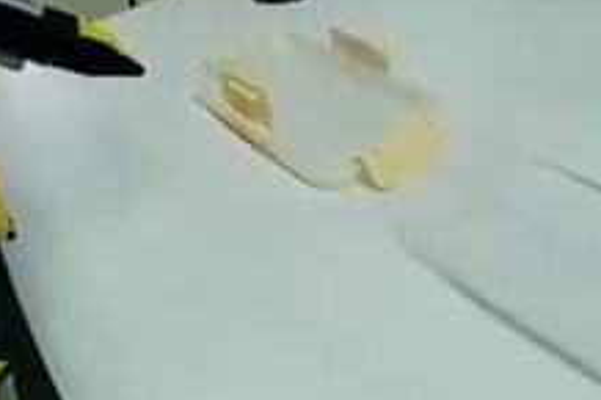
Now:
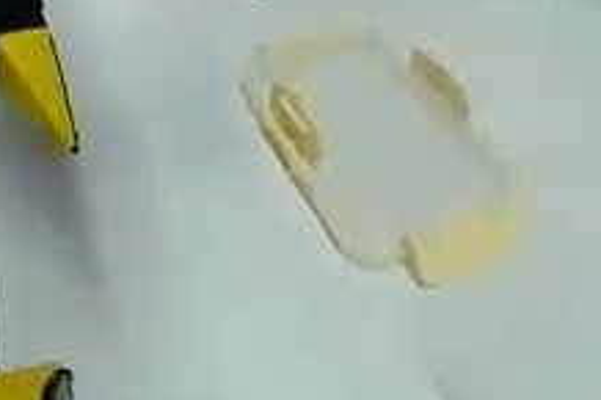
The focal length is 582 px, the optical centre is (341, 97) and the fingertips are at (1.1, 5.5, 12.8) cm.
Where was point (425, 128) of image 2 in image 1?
[358, 88]
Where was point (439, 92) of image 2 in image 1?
[362, 60]
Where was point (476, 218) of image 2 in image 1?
[414, 137]
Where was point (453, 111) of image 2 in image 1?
[375, 68]
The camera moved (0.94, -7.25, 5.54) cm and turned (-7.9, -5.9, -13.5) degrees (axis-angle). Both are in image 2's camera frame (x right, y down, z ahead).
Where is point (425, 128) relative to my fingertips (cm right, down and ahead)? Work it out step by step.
Same point in image 1: (358, 88)
Lens distortion: small
Corrected for the turn = (358, 88) rotated by (7.9, 5.9, 13.5) degrees = (430, 19)
Disparity in y = 19 - 128 = -109 px
Pixels from centre = 19 - 97 = -78 px
Depth = (focal length · move down - pixels from centre · move ahead) / disparity = (582 · (-7.25) - (-78) · 5.54) / (-109) = (-4219.5 - (-432.12)) / (-109) = -3787.38 / (-109) = 34.7 cm
Right of the camera = (x - centre x) · depth / focal length = (425 - 341) · 34.7 / 582 = 5.0 cm
Down from the camera = (y - centre y) · depth / focal length = (128 - 97) · 34.7 / 582 = 1.8 cm
Offset = (right, down, depth) - fingertips = (5.0, 1.8, 34.7) - (1.1, 5.5, 12.8) = (3.9, -3.7, 21.9) cm
If I closed now, would that point be between the fingertips? no
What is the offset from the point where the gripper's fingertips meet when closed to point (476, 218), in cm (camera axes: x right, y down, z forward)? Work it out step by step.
Same point in image 1: (414, 137)
Lens distortion: small
Corrected for the turn = (414, 137) rotated by (7.9, 5.9, 13.5) degrees = (473, 81)
Disparity in y = 81 - 218 = -137 px
Pixels from centre = 81 - 97 = -16 px
Depth = (focal length · move down - pixels from centre · move ahead) / disparity = (582 · (-7.25) - (-16) · 5.54) / (-137) = (-4219.5 - (-88.64)) / (-137) = -4130.86 / (-137) = 30.2 cm
Right of the camera ≈ 7.2 cm
Down from the camera ≈ 6.5 cm
Offset = (right, down, depth) - fingertips = (7.2, 6.5, 30.2) - (1.1, 5.5, 12.8) = (6.1, 1.0, 17.4) cm
If I closed now, would that point be between the fingertips? no
